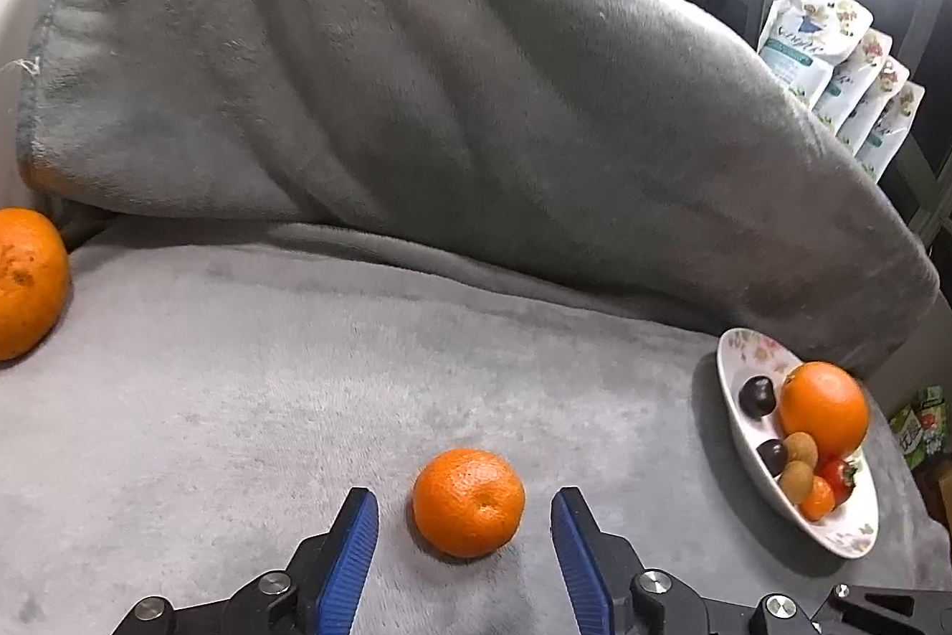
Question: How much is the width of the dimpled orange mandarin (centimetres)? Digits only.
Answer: 3.7

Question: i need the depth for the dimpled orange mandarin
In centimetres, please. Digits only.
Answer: 13.2

